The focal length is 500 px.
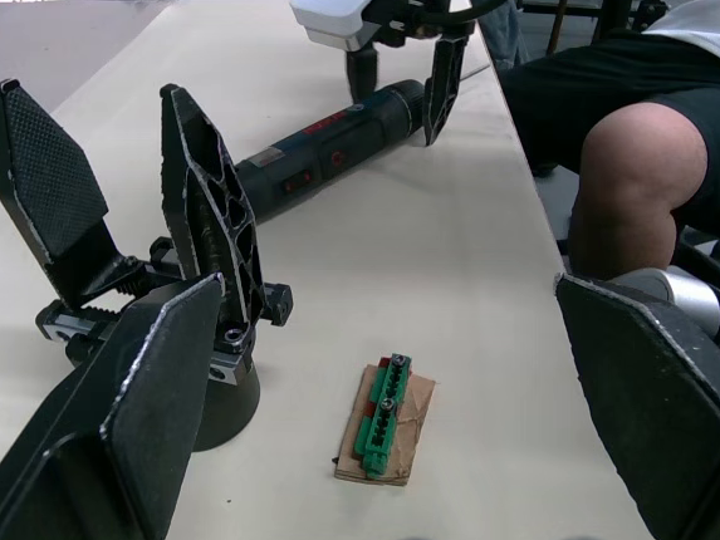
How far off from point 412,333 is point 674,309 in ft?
0.53

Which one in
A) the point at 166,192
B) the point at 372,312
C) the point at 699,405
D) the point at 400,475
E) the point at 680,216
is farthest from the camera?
the point at 680,216

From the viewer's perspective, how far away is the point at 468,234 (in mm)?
287

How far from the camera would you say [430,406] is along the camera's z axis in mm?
206

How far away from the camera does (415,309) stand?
0.24 m

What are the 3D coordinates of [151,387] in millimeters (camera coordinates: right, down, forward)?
(-29, 16, 67)

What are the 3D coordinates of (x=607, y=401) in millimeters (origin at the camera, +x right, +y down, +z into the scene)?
(42, 22, 84)

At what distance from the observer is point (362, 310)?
24.5 centimetres

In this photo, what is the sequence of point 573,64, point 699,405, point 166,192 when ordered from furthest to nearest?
point 573,64 → point 166,192 → point 699,405

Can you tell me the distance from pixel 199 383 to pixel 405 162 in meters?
0.28

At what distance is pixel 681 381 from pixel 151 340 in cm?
7.3

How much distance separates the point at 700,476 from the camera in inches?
2.51

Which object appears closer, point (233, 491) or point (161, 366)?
point (161, 366)

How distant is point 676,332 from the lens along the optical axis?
0.235 ft

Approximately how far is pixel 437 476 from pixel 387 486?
0.063 feet

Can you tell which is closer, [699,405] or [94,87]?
[699,405]

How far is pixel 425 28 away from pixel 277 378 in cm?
19.8

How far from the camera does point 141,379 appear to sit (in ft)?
0.21

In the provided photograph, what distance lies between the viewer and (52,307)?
17.1 cm

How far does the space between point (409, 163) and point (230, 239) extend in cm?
23.1

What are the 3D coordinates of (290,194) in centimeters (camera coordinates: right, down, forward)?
(-4.1, -4.5, 29.0)

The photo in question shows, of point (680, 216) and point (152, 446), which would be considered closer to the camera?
point (152, 446)

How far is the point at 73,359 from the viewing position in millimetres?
159
